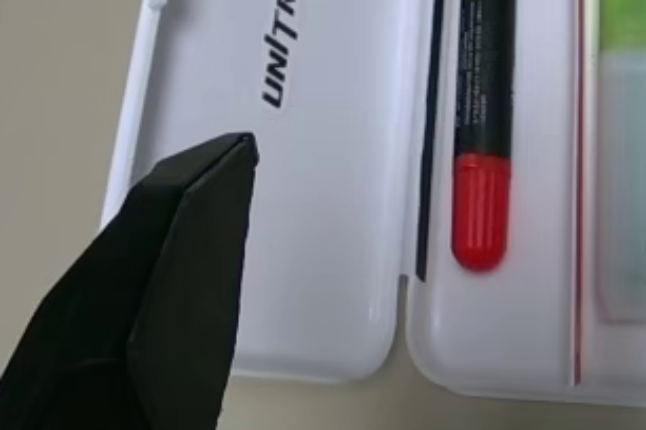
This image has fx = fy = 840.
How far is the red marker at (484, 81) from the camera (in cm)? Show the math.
True size ≈ 1.6 cm
Edge pixels: (458, 81), (511, 83)
Size in the image = sqrt((511 - 458)^2 + (83 - 81)^2) = 53 px
Depth = focal length * true size / size in the image = 840 * 1.6 / 53 = 25.4 cm
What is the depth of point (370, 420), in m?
0.244
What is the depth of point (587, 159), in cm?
24.9
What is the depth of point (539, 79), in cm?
26.0
